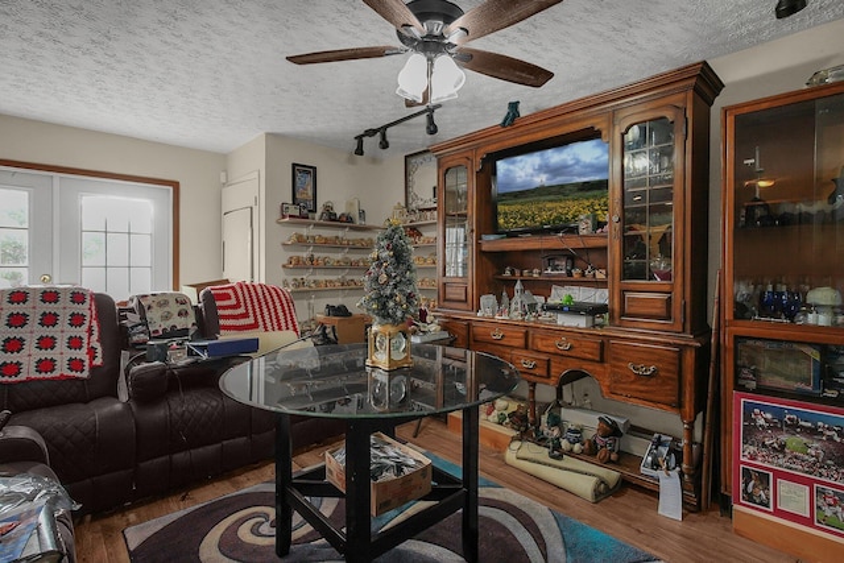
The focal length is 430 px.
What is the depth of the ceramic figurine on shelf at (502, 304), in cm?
315.4
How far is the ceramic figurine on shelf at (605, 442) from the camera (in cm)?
257.8
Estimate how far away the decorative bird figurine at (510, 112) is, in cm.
282.9
